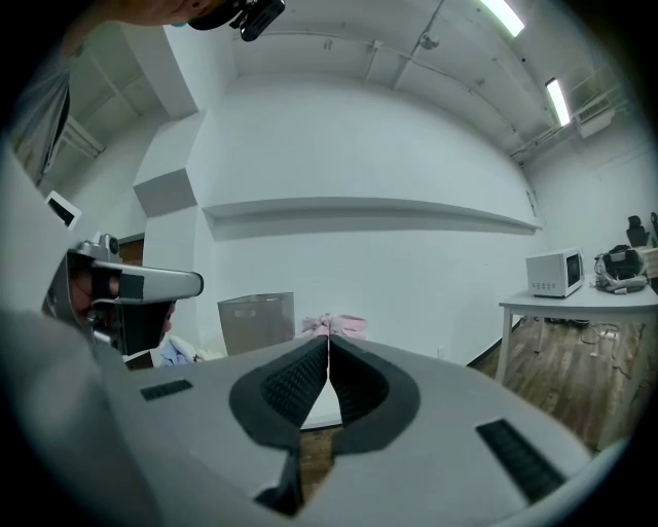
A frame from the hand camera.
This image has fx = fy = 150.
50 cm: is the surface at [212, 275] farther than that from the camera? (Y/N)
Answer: Y.
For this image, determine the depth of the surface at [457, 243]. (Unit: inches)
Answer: 42.8 in.
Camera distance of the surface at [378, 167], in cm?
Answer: 86.1 cm.
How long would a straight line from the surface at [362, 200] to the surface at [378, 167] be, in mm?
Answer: 265 mm.
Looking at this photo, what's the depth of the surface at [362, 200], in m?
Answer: 0.856 m.
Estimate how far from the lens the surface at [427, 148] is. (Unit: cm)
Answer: 98.8 cm.
